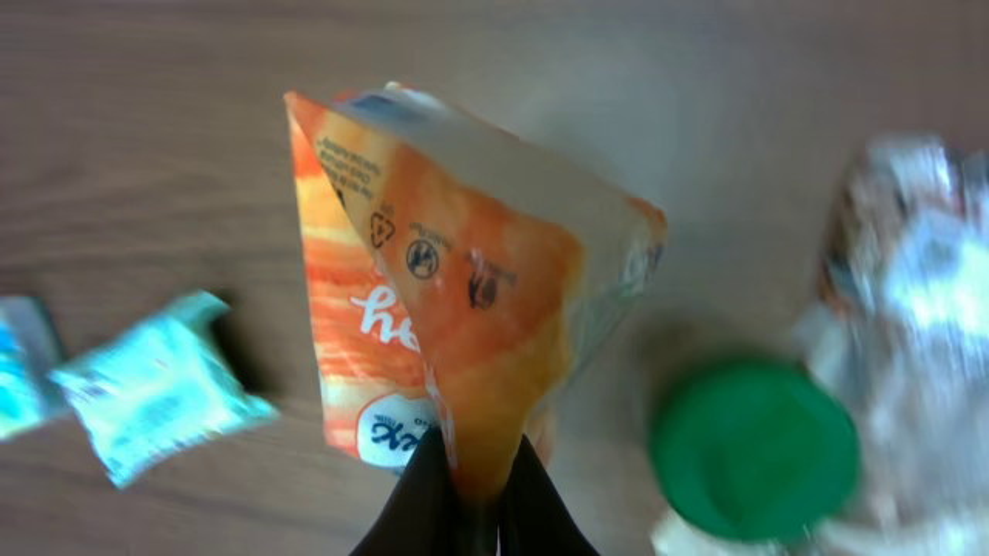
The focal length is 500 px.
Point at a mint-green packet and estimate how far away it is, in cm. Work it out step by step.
Pixel: (156, 396)
Edges: (133, 327), (189, 446)
Apparent size = sqrt((189 - 133)**2 + (446 - 327)**2) = 132 px
Physical size ~ 7.1 cm
Depth = focal length * physical size / apparent size = 500 * 7.1 / 132 = 26.9 cm
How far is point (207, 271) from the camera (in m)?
0.281
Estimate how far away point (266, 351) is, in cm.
28.3
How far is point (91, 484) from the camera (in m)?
0.315
